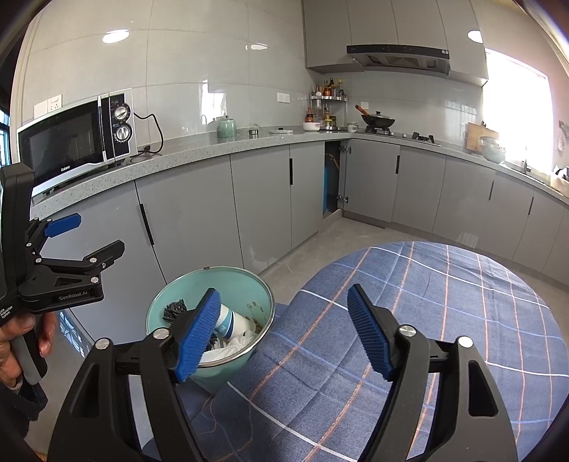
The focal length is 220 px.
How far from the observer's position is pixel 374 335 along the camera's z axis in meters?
0.076

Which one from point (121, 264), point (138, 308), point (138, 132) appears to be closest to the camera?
point (121, 264)

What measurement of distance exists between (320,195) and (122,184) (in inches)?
49.08

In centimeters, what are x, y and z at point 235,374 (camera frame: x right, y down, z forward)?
(-5.5, 17.1, 22.1)

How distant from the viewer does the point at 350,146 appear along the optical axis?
166.4cm

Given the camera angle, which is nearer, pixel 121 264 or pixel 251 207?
pixel 121 264

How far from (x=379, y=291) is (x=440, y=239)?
5.379 feet

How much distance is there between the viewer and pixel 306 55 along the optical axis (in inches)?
66.50

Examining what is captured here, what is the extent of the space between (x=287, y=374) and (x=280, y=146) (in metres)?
1.014

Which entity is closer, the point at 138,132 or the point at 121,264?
the point at 121,264

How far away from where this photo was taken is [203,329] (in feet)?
0.290

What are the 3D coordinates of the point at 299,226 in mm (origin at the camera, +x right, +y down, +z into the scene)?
(119, -42, 1405)

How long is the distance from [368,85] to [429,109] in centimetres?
67.3

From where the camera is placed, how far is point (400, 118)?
1720mm

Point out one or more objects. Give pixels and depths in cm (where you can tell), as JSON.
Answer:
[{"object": "microwave", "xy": [71, 142]}, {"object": "blue band", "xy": [229, 322]}, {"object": "teal enamel basin", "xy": [235, 284], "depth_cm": 42.3}, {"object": "blue plaid cloth", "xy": [427, 302], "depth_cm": 28.9}]

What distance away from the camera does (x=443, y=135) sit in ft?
4.953

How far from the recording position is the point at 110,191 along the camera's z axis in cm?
49.0

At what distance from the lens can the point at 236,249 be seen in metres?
1.007
